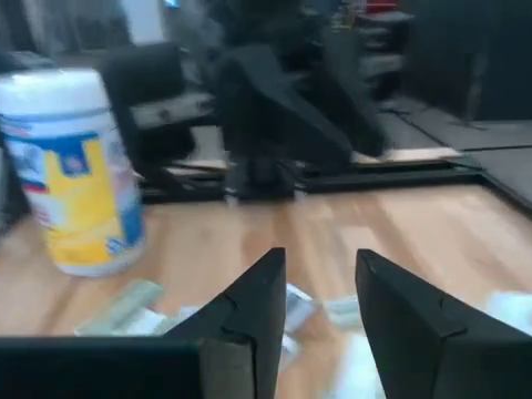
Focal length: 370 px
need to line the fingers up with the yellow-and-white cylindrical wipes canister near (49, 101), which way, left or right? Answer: left
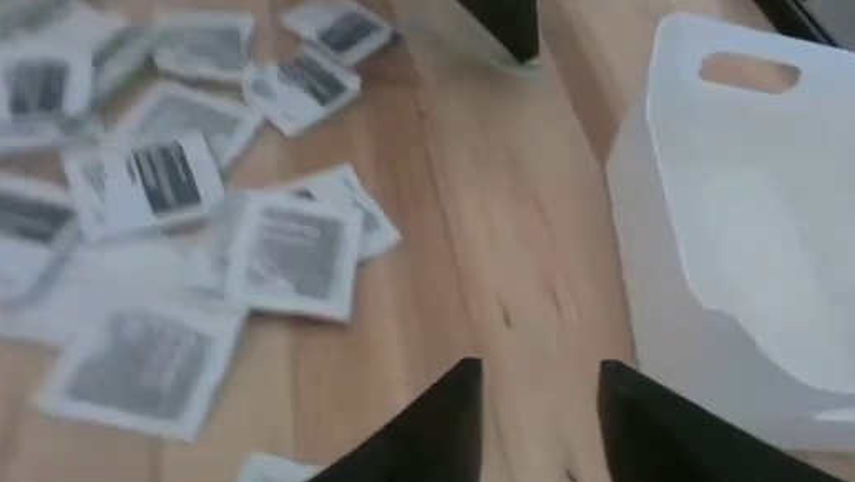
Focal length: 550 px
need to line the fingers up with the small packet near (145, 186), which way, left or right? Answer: left
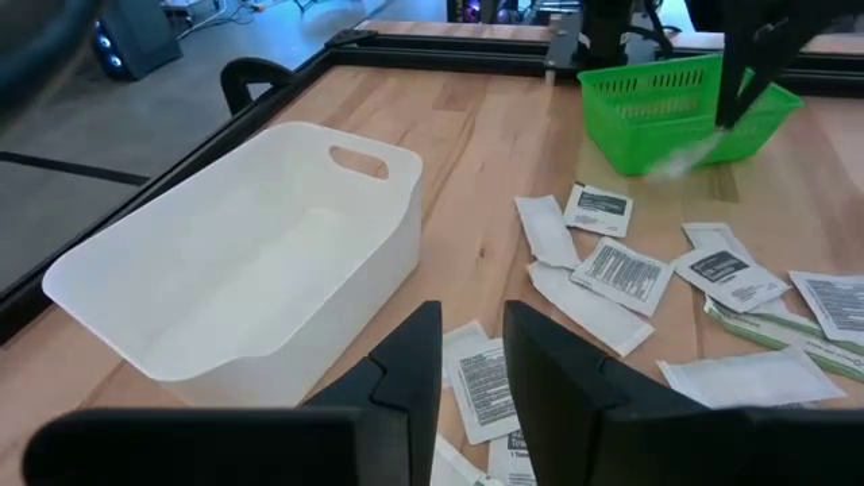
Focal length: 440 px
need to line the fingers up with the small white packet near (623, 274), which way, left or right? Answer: right
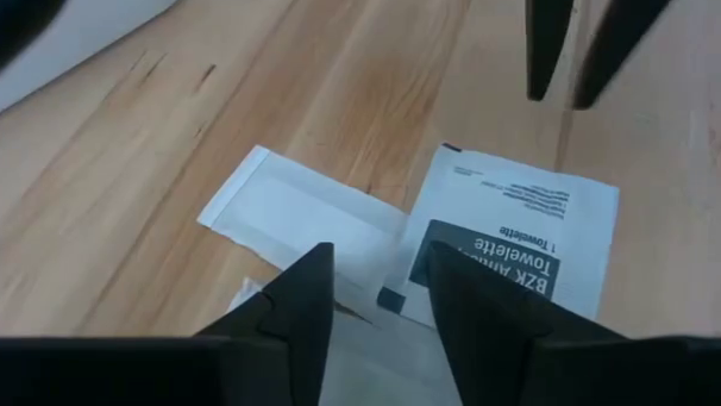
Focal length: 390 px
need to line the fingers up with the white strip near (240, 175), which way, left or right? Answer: left
